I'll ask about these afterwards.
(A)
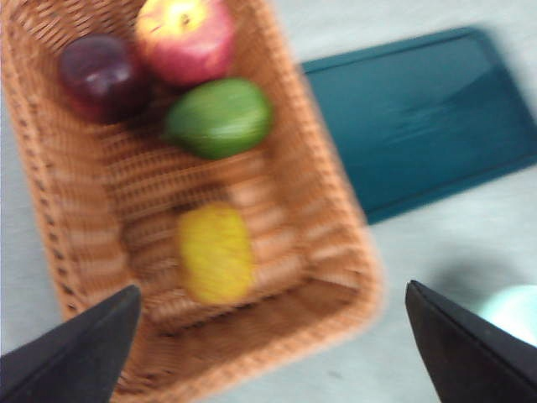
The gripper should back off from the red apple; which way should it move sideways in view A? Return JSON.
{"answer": "right"}
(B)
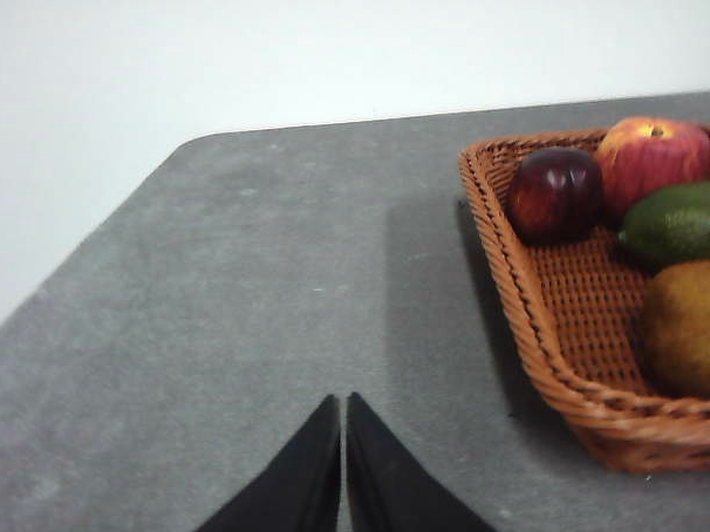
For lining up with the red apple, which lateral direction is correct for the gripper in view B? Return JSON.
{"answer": "right"}
